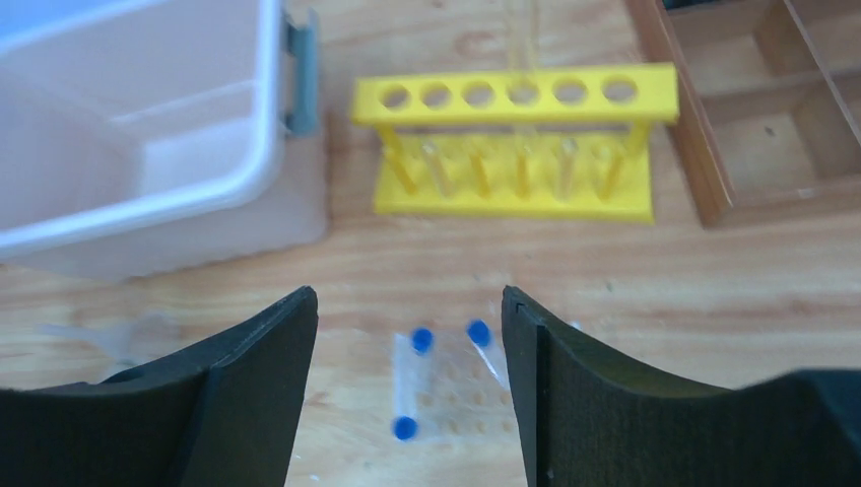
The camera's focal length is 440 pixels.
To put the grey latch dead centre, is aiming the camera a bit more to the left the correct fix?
yes
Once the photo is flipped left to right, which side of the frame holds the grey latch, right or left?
right
